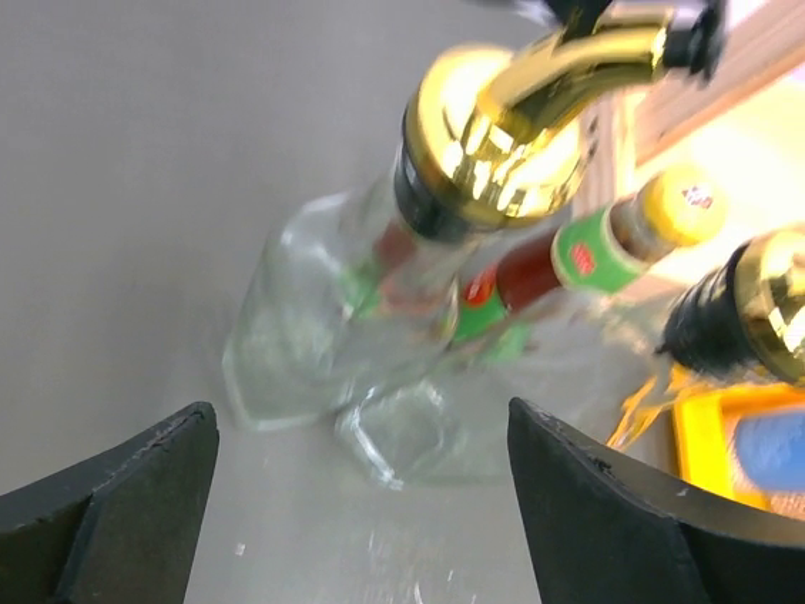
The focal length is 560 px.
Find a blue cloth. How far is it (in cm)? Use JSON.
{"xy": [768, 440], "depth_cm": 36.1}
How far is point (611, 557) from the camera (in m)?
0.08
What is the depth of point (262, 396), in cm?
33.5
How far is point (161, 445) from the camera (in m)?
0.11
